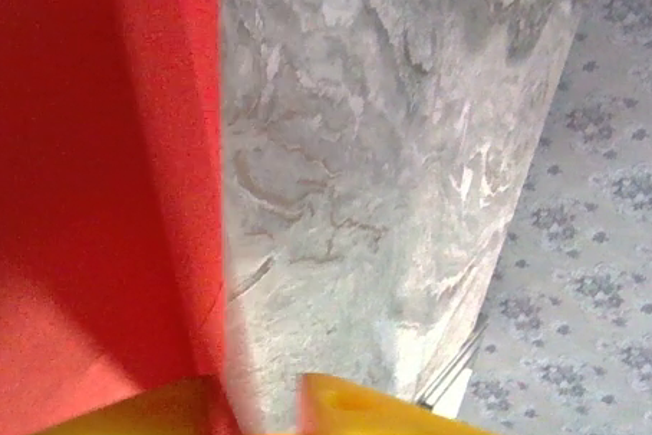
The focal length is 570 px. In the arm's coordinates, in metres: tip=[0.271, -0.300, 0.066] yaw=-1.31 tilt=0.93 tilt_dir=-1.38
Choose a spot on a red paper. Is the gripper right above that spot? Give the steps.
Red paper: pixel (0, 220)
Spot straight below the gripper: (67, 291)
Offset right in the picture ≈ -0.011 m
Offset up in the picture ≈ 0.022 m
Picture right, in the arm's axes = (cos(yaw), sin(yaw)) = (cos(-1.31), sin(-1.31)) = (0.258, -0.966)
Picture up, in the arm's axes = (-sin(yaw), cos(yaw)) = (0.966, 0.258)
Move = offset right * picture right + offset up * picture up = -0.011 * (0.258, -0.966) + 0.022 * (0.966, 0.258) = (0.018, 0.016) m
New position = tip + move = (0.271, -0.300) + (0.018, 0.016) = (0.289, -0.284) m
Length of the move = sqrt(0.018^2 + 0.016^2) = 0.024 m
Lined up (within 0.02 m)? 0.024 >= 0.02, so no
